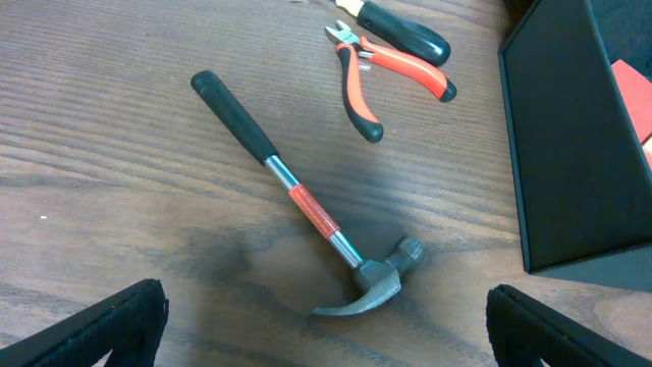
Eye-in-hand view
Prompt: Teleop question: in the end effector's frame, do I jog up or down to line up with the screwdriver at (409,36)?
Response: Up.

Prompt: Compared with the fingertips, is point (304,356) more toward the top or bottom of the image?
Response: Bottom.

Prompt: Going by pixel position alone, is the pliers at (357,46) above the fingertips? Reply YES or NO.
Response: YES.

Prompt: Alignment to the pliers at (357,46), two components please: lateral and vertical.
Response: 0.8 inches to the right, 2.2 inches up.

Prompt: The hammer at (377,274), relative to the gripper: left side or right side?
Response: Right.

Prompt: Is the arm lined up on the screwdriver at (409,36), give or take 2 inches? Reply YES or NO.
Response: NO.

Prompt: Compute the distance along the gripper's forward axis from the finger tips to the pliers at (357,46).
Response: 7.5 inches.

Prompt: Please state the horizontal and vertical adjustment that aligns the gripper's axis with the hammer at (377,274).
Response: 1.0 inches to the right, 1.6 inches down.

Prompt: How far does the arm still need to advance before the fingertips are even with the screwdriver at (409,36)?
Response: 7.7 inches.

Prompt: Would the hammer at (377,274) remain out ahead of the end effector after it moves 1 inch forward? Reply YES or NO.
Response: YES.

